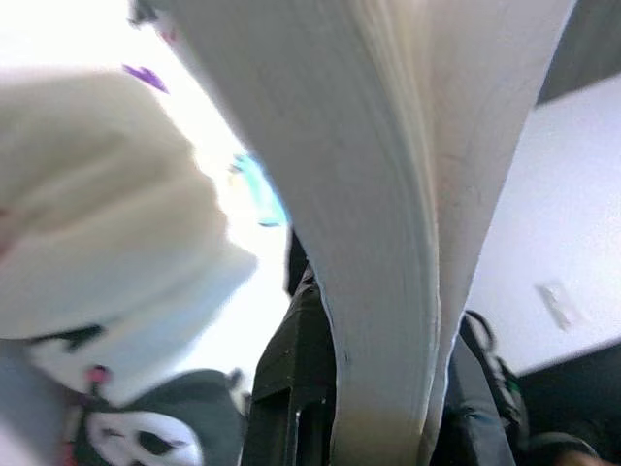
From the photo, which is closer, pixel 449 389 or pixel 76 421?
pixel 449 389

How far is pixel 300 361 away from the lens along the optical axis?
61 mm

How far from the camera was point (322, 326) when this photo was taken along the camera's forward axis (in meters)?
0.07

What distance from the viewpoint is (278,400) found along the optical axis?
0.06 m

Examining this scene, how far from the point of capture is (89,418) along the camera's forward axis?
21.1cm

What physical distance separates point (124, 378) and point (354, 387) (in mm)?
172

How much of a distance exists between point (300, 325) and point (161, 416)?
17.1 cm

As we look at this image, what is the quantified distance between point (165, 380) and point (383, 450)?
168mm

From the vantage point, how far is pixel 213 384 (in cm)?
21.6

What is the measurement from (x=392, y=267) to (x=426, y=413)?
0.02 metres

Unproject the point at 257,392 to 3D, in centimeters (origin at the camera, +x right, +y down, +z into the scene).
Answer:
(-0.9, 2.6, 6.5)

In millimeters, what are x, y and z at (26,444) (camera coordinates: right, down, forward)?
(-163, 120, 225)

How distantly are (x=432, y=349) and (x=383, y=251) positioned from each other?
0.02m

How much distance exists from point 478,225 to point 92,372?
0.20 metres

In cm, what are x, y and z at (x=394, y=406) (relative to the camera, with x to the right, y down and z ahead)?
(1.2, 2.6, 6.0)

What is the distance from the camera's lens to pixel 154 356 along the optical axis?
19.9cm

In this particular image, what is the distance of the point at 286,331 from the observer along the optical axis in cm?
6.8

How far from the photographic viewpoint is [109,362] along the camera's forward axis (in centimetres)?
19.1

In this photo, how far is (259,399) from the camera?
6.3 centimetres
